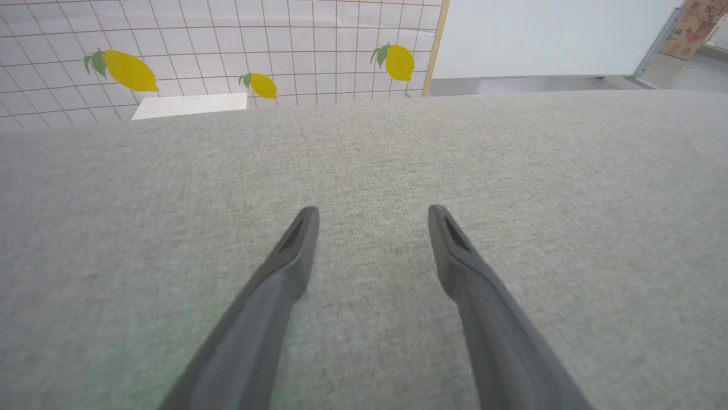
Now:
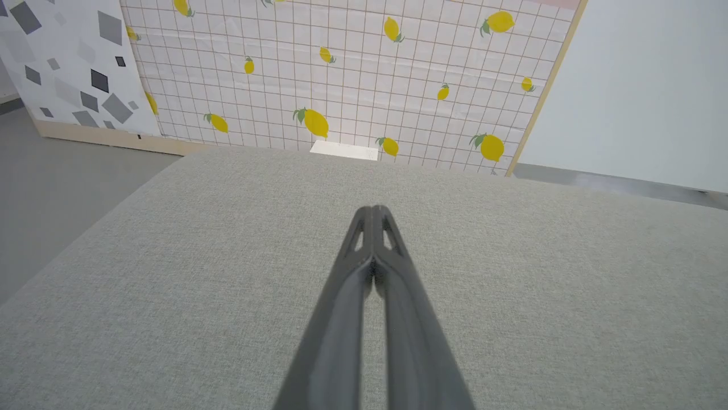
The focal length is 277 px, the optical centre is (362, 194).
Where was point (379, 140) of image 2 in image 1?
[243, 79]
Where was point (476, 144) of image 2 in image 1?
[380, 62]
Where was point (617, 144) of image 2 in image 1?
[528, 38]
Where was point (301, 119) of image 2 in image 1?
[103, 70]
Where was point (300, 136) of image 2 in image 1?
[113, 98]
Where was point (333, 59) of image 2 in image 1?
out of view
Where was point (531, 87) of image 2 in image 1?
out of view
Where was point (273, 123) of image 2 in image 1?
[58, 88]
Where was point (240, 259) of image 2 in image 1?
out of view
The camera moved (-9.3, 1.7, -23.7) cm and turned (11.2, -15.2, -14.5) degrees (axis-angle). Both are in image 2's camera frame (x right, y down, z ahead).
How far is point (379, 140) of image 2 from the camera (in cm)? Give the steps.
Match in image 1: (243, 79)
Lens distortion: small
Corrected for the turn = (243, 79) rotated by (-11.2, 15.2, 14.5) degrees = (349, 129)
Shift in x = 349 - 379 = -30 px
Pixels from centre = 349 - 362 = -13 px
Depth = (focal length × move right - pixels from centre × move ahead) / shift = (277 × (-9.3) - (-13) × (-23.7)) / (-30) = (-2576.1 - 308.1) / (-30) = -2884.2 / (-30) = 96.1 cm
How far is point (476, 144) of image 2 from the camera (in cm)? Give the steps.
Match in image 1: (380, 62)
Lens distortion: small
Corrected for the turn = (380, 62) rotated by (-11.2, 15.2, 14.5) degrees = (479, 135)
Shift in y = 135 - 144 = -9 px, too small to triangulate
Depth ≈ 92.9 cm
